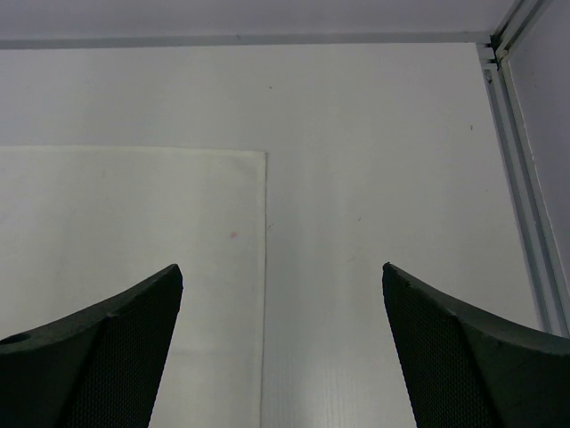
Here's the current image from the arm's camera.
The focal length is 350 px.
Q: Report the depth value at the spot at (313,37).
A: The depth is 51 centimeters.
Q: Report the depth value at the spot at (238,402).
A: The depth is 35 centimeters.
Q: Report the depth value at the spot at (495,112).
A: The depth is 46 centimeters.
